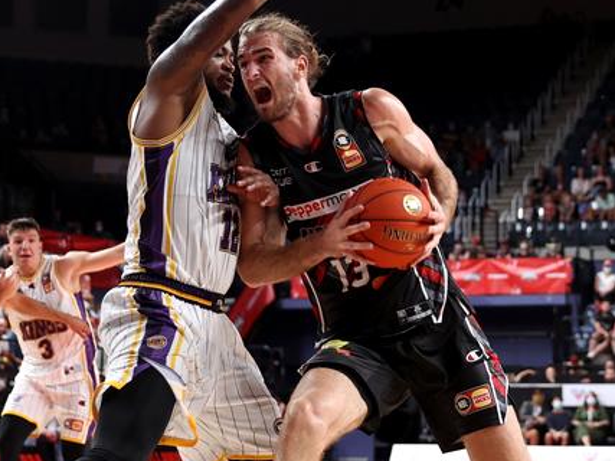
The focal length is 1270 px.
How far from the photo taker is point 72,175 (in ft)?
93.0

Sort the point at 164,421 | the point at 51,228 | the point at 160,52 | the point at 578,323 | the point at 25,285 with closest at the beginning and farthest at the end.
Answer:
the point at 164,421, the point at 160,52, the point at 25,285, the point at 578,323, the point at 51,228

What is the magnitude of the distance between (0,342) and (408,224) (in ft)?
37.7

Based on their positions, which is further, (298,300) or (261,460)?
(298,300)

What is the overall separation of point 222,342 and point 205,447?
42cm

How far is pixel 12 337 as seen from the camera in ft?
49.6

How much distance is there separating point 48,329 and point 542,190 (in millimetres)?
16497

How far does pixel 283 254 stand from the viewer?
466 cm

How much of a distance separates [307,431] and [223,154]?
111cm

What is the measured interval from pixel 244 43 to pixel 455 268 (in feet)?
55.0

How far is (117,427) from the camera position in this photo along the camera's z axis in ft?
13.4

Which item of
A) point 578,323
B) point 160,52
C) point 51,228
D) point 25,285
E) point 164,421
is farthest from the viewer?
point 51,228

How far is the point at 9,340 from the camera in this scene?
1506cm

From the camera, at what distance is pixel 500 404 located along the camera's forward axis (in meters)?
4.78

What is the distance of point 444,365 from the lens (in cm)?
480

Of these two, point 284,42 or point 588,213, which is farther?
point 588,213

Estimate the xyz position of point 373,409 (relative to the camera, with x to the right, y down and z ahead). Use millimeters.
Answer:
(244, 661, 4680)

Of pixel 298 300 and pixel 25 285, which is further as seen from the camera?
pixel 298 300

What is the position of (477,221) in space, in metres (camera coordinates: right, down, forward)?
(3.29, -0.18, 24.61)

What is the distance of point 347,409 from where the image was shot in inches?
178

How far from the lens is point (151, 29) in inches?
200

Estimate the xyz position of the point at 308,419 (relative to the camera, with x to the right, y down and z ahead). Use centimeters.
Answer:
(0, 65, 434)

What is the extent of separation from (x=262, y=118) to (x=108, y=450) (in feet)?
4.92
